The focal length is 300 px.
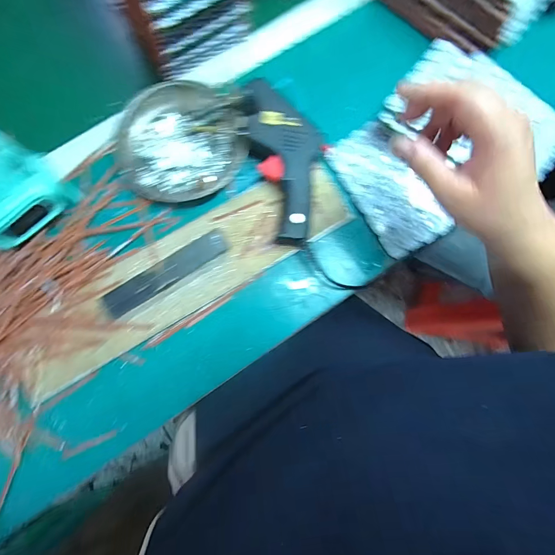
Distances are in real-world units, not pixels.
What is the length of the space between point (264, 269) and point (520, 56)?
1.903ft

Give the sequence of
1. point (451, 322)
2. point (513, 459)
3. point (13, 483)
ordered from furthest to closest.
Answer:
point (451, 322), point (13, 483), point (513, 459)

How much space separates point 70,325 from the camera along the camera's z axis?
0.32 meters

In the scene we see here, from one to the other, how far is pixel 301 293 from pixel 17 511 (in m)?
0.37

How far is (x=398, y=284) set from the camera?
109.4cm

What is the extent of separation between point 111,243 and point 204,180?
12.8 centimetres

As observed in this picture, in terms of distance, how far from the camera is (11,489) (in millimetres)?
312

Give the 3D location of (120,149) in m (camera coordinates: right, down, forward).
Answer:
(-0.183, -0.148, 0.350)

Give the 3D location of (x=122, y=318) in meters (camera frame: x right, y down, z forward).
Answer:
(-0.164, 0.043, 0.319)

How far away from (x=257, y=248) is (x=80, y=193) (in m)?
0.21

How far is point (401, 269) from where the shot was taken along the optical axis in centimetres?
107.3

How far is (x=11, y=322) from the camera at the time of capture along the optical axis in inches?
12.40

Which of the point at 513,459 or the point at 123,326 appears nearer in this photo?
the point at 513,459

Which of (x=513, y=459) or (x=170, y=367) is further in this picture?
(x=170, y=367)

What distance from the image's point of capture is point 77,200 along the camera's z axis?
339mm

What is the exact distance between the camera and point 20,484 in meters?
0.31

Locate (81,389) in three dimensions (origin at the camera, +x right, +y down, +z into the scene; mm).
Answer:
(-210, 120, 323)

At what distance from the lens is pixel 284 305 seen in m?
0.34

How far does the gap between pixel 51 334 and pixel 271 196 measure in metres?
0.28

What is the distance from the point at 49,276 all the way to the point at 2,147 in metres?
0.13

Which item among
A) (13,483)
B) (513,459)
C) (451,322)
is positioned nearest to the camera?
(513,459)

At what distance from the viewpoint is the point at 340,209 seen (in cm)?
34.7
